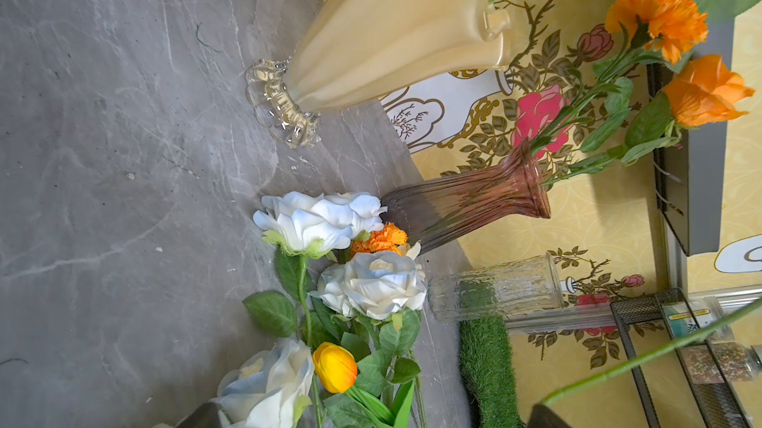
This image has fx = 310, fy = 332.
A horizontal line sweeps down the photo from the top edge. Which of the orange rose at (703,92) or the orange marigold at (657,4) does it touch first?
The orange marigold.
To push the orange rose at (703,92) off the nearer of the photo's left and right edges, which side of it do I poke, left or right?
Left.
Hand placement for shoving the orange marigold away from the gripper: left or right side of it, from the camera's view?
Left.
